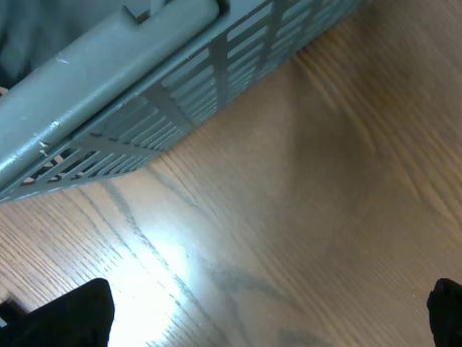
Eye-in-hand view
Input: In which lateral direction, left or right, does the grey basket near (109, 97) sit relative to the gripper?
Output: left
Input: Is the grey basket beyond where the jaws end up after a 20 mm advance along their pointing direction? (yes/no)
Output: yes
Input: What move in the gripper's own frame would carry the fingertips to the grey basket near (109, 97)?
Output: left 53 mm, then up 49 mm, then forward 42 mm
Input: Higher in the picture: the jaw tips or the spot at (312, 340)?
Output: the jaw tips
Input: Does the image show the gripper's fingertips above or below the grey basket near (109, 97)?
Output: below
